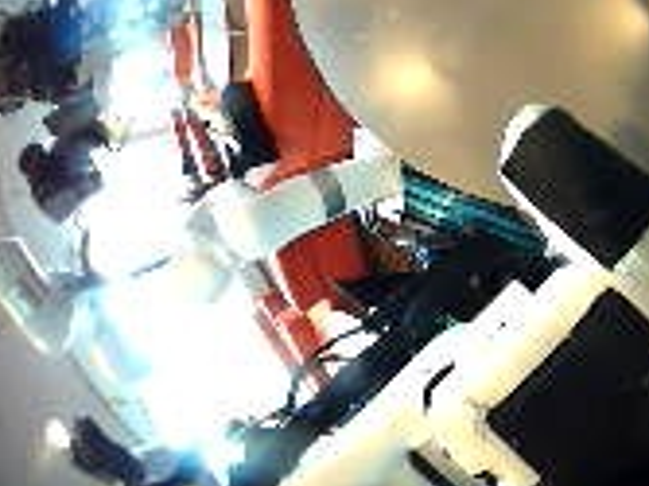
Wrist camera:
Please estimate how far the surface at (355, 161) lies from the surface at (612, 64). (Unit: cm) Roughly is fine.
43
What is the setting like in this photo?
It is a cluttered, brightly lit area with a strong white glare on the left and a smooth, plain surface at the upper right.
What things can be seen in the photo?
Black and white gripper parts, red-orange objects, dark cables, a ribbed teal item and white parts
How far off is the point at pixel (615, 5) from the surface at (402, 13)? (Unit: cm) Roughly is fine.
25
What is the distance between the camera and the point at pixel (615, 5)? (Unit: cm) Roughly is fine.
10
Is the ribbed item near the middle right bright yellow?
No, it is teal.
